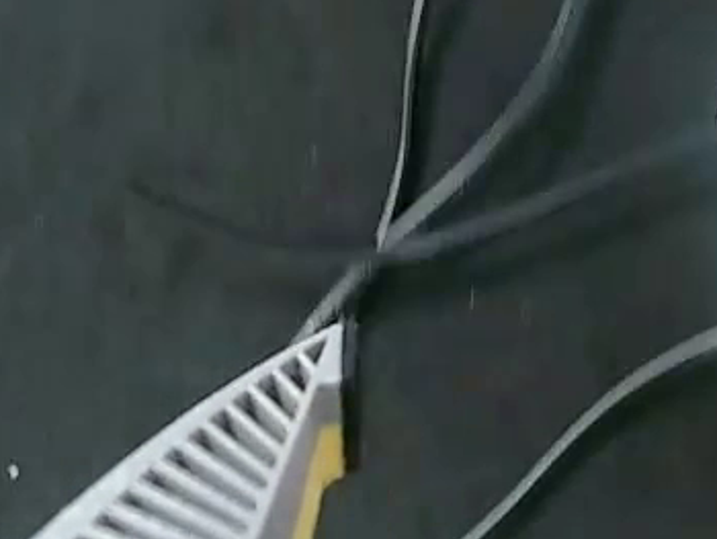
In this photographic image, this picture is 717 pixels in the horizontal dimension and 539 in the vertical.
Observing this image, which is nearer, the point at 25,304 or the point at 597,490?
the point at 597,490

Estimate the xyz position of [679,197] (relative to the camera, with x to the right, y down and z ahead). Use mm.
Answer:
(68, -15, 196)

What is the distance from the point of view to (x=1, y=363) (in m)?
0.243

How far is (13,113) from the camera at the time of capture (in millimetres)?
265

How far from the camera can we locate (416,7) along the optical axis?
22.8cm

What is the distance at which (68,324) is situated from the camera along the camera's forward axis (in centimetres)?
24.0

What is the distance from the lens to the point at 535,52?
0.711 feet

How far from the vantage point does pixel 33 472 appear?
232 mm

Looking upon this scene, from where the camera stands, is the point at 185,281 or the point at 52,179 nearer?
the point at 185,281

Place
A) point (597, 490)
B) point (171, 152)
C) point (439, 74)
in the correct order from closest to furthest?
point (597, 490) < point (439, 74) < point (171, 152)

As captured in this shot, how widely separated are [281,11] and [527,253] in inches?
3.79

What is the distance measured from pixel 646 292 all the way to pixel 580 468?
0.126ft

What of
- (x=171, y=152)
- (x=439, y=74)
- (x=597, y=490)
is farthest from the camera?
(x=171, y=152)

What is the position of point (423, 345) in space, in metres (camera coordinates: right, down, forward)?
(0.014, 0.017, 0.207)

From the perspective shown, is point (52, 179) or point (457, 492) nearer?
point (457, 492)

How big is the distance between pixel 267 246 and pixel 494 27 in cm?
7.7

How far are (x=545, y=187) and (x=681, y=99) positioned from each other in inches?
1.40

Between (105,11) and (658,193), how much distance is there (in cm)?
16.3

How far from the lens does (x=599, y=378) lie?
192 mm

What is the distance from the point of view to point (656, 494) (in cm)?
18.3

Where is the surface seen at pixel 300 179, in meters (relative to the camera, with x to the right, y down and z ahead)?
(-0.014, -0.022, 0.228)

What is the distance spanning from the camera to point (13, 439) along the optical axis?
0.776ft

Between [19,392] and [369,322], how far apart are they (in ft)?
0.303
